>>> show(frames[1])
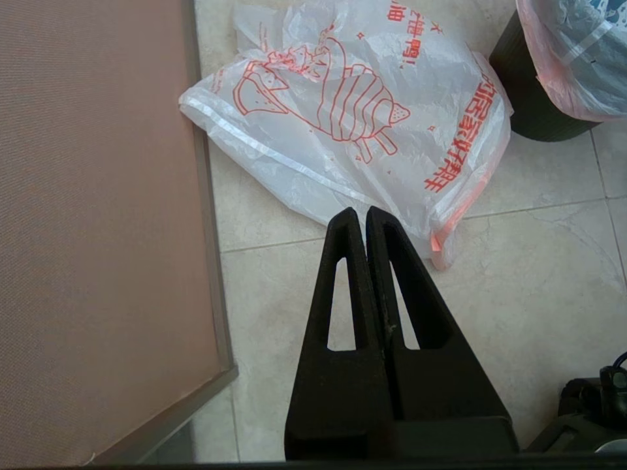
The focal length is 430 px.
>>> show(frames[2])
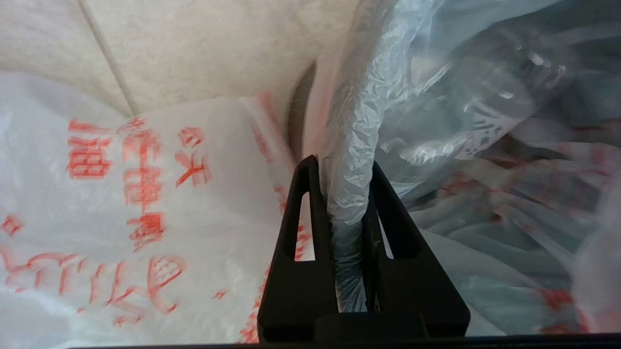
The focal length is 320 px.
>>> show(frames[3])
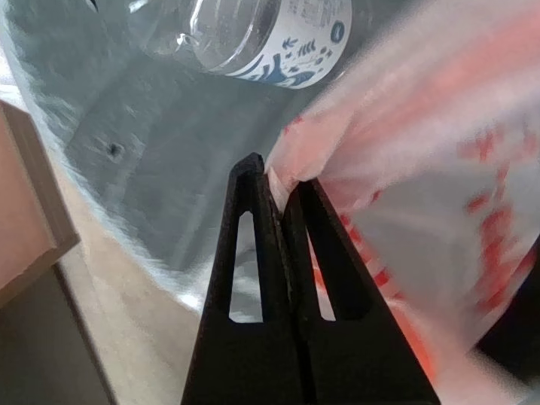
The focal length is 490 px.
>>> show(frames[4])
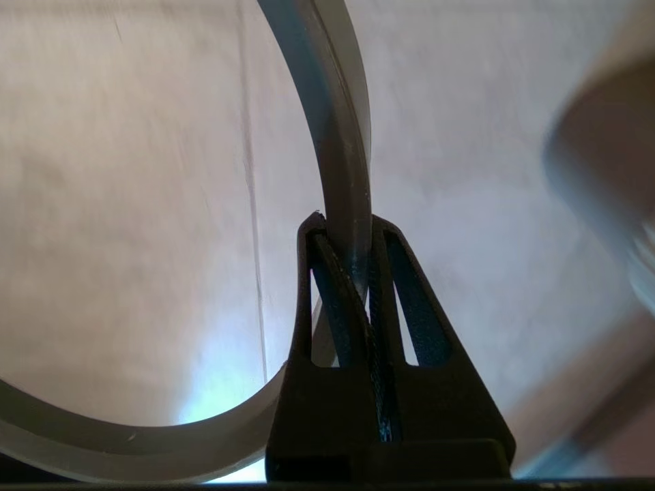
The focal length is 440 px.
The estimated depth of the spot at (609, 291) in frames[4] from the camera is 52.4 centimetres.
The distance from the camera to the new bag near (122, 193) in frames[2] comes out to 23.4 centimetres.
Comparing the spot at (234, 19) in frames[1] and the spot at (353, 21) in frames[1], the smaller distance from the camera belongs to the spot at (353, 21) in frames[1].
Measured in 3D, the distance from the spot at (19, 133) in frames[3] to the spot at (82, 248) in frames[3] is 22.6 centimetres.
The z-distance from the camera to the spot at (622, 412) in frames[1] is 42.0 centimetres.
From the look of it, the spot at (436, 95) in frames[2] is 19.6 centimetres from the camera.
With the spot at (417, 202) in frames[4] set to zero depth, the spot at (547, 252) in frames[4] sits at 9.2 centimetres.
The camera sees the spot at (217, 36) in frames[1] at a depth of 74.9 centimetres.
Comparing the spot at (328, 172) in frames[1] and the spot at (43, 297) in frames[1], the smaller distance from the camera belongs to the spot at (43, 297) in frames[1].
